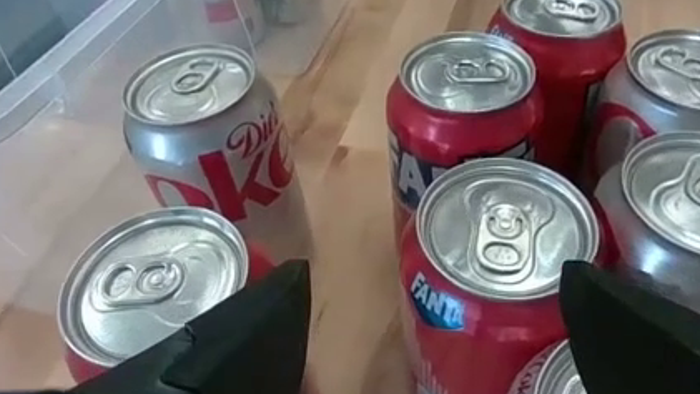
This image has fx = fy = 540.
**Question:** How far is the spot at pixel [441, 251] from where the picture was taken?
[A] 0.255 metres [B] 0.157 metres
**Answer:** [B] 0.157 metres

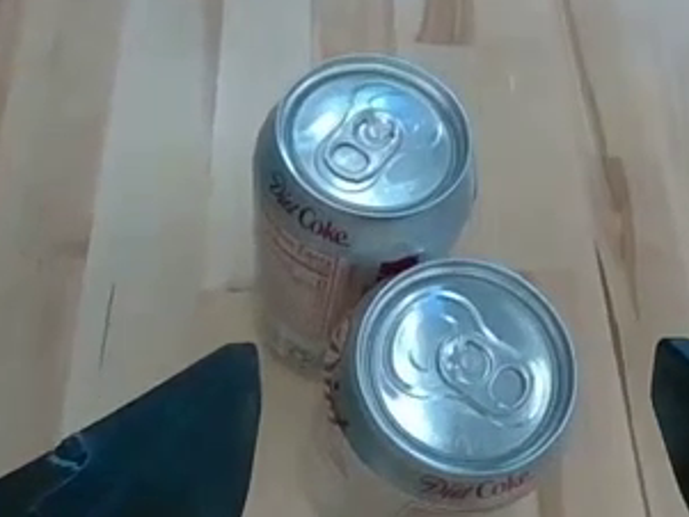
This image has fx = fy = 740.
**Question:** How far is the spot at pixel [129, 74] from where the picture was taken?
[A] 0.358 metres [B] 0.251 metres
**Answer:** [A] 0.358 metres

